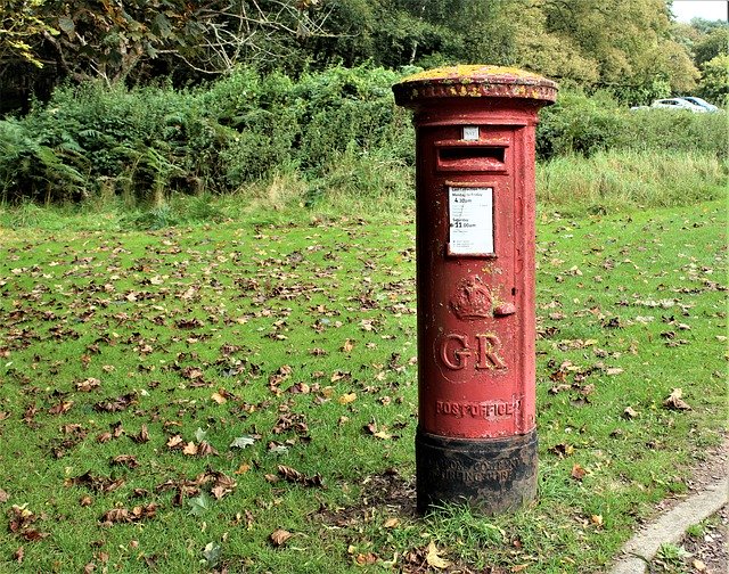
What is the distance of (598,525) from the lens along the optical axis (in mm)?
3531

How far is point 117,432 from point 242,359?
1.52 meters

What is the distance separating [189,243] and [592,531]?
8160 mm

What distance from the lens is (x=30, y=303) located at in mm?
7887

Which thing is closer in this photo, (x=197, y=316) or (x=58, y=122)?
(x=197, y=316)

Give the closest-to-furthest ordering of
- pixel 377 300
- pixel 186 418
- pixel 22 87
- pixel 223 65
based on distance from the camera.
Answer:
pixel 186 418, pixel 377 300, pixel 223 65, pixel 22 87

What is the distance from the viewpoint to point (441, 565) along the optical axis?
323 centimetres

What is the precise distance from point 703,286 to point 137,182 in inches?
388

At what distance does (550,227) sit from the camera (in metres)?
11.6

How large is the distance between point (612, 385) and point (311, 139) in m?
10.2

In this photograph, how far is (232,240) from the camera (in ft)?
35.2

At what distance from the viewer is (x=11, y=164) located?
13266mm

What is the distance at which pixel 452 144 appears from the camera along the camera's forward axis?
3.34m

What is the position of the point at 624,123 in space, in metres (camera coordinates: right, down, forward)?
(5.50, -3.45, 16.34)

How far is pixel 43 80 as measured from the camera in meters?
25.6

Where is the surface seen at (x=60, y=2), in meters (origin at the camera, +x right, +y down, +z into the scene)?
(-2.00, -1.87, 5.09)

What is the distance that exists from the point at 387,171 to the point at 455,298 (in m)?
10.4

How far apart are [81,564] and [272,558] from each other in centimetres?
84

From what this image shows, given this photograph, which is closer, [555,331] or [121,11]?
[121,11]

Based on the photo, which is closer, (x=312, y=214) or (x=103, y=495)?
(x=103, y=495)

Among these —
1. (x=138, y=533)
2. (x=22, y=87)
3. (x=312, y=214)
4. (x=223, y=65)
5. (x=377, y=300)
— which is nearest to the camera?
(x=138, y=533)

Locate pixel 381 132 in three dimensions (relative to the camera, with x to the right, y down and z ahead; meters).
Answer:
(0.32, -2.97, 14.91)

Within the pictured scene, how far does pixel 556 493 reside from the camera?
3789mm
